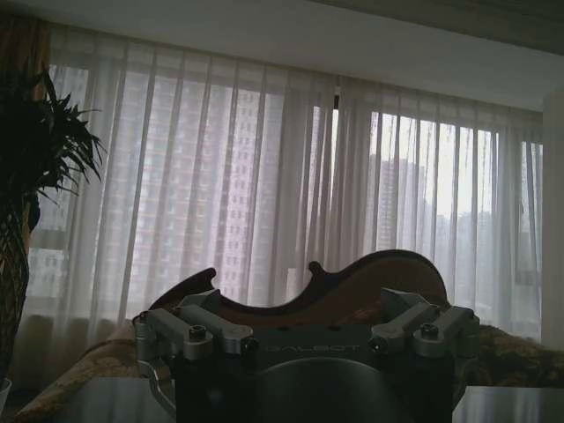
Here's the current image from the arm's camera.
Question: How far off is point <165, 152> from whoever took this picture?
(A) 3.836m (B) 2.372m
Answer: B

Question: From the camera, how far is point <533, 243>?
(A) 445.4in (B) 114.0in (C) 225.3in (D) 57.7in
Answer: B

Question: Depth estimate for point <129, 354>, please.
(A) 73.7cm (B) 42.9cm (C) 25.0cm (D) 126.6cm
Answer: D

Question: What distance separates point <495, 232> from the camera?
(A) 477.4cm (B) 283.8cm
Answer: B

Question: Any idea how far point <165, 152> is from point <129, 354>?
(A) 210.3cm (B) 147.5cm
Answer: B

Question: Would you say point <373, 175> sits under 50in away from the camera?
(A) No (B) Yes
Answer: A

